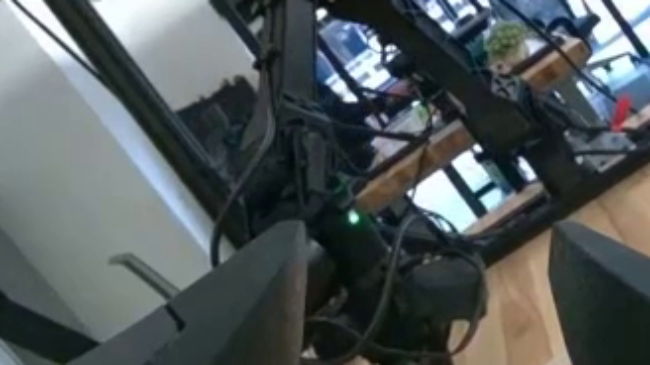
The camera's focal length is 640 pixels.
Input: In this image, which is closer: the spot at pixel 102,135 or the spot at pixel 377,254?
Output: The spot at pixel 377,254.
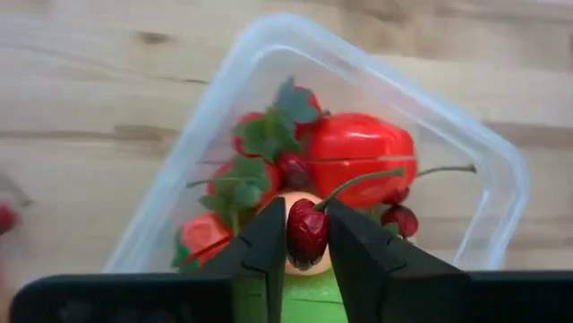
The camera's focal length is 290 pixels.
Input: In this image, which is closer: the spot at pixel 67,246 or the spot at pixel 519,152?
Output: The spot at pixel 67,246.
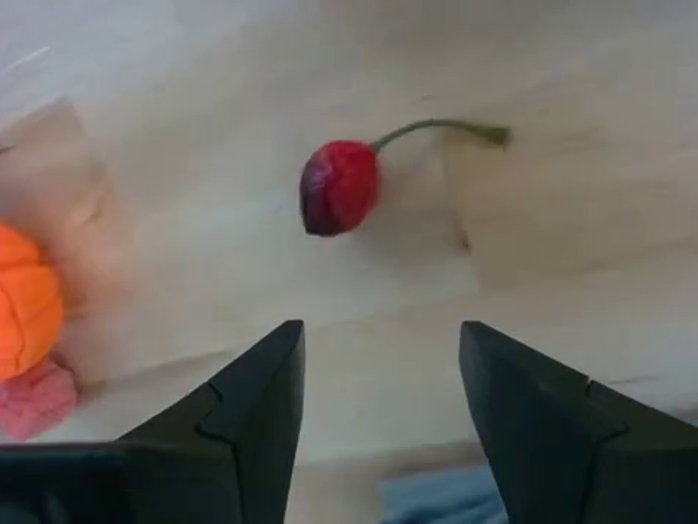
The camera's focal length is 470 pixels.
Input: In this image, which is closer: the spot at pixel 572,191 or the spot at pixel 83,377?
Output: The spot at pixel 572,191.
